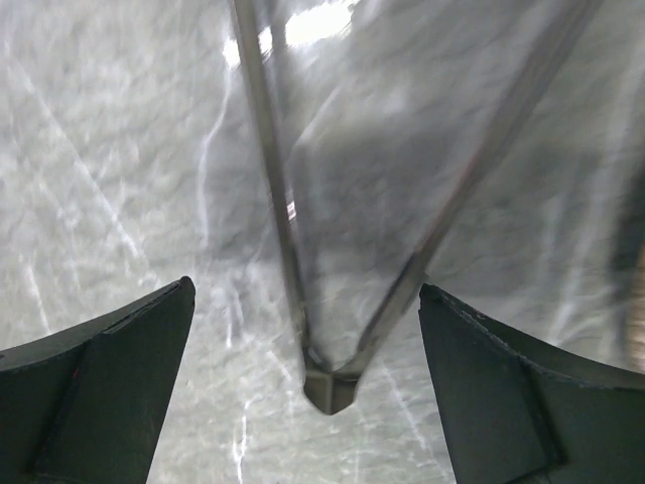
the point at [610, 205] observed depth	131 millimetres.
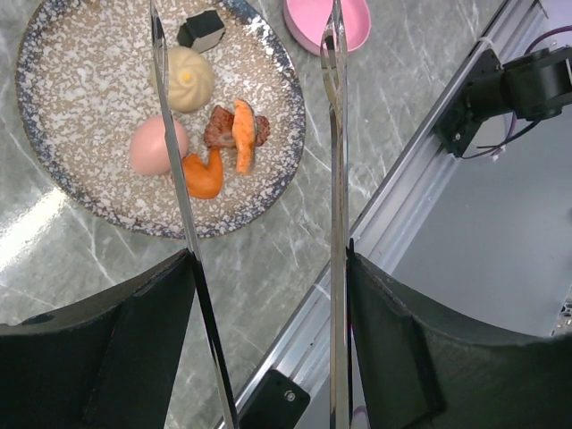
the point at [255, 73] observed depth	393 millimetres.
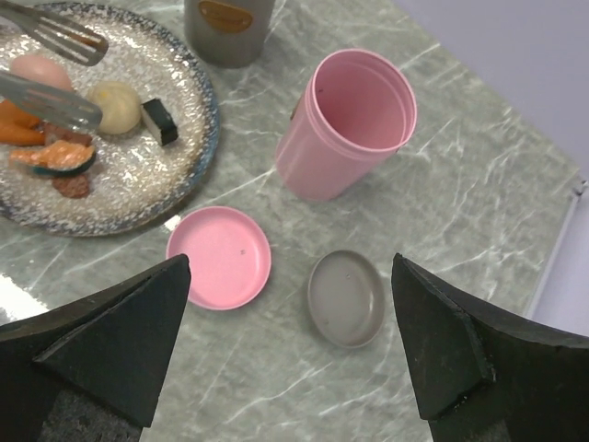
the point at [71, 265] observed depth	369 millimetres.
